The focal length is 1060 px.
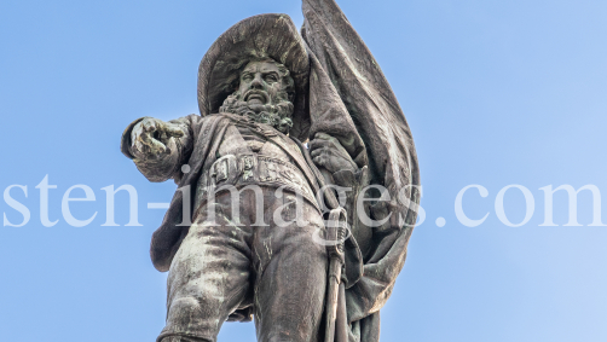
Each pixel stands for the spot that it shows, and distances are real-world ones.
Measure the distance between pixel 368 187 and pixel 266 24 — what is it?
112 centimetres

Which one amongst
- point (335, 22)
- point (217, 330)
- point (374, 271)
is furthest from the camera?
point (335, 22)

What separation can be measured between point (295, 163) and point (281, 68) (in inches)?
34.5

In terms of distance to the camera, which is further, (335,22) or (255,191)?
(335,22)

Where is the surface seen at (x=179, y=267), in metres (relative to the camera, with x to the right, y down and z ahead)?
(-0.56, 0.43, 4.73)

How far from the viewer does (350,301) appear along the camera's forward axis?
17.6ft

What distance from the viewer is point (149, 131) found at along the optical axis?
5.35 m

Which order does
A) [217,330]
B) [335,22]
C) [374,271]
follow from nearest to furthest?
[217,330] < [374,271] < [335,22]

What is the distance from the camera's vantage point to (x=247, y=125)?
5633 millimetres

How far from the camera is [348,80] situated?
20.5ft

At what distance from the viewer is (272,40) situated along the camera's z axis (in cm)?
607

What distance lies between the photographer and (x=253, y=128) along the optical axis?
18.4 ft

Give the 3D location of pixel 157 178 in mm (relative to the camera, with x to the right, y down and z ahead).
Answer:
(-760, 37, 5507)

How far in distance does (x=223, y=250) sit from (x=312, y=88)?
65.1 inches

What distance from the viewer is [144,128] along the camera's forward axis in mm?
5345

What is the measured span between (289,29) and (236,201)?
4.76 ft

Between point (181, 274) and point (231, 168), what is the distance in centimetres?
72

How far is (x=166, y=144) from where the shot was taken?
5398 mm

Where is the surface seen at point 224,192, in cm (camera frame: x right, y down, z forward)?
(-38, 10, 511)

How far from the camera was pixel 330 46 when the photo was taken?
6455 millimetres

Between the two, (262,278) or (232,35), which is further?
(232,35)

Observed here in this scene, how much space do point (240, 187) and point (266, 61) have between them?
4.12 feet

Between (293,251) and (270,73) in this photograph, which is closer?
(293,251)
